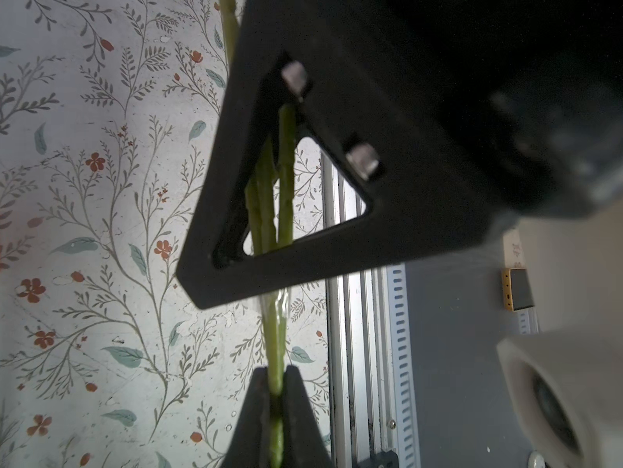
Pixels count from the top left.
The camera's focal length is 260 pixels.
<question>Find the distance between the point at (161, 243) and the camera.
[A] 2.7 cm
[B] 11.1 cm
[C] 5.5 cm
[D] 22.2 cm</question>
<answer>D</answer>
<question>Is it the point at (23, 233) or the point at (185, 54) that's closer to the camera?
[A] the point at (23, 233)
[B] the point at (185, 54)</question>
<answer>A</answer>
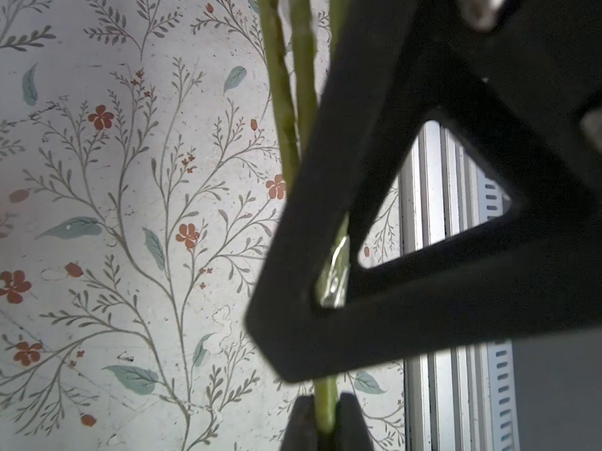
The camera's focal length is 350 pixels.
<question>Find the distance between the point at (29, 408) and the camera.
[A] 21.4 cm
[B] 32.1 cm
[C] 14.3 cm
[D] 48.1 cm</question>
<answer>A</answer>
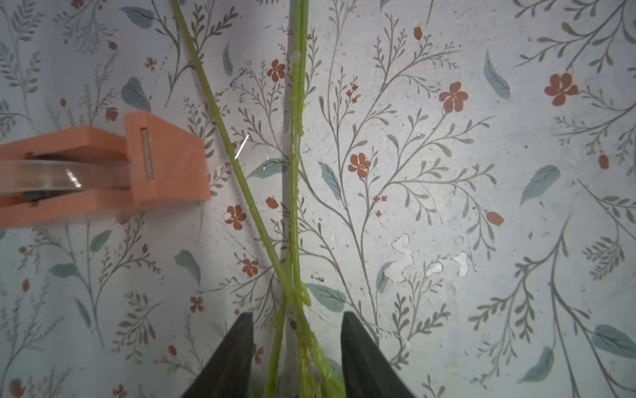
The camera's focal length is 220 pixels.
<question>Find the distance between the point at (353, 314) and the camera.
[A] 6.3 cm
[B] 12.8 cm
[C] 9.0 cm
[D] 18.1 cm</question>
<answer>C</answer>
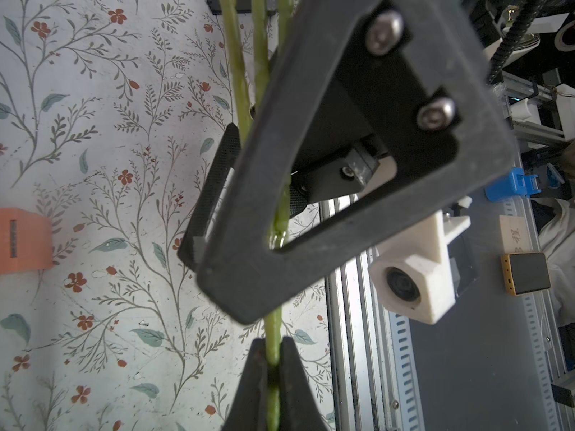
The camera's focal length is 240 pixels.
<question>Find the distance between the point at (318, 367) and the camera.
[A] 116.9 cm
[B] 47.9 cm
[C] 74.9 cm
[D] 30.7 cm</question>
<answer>D</answer>
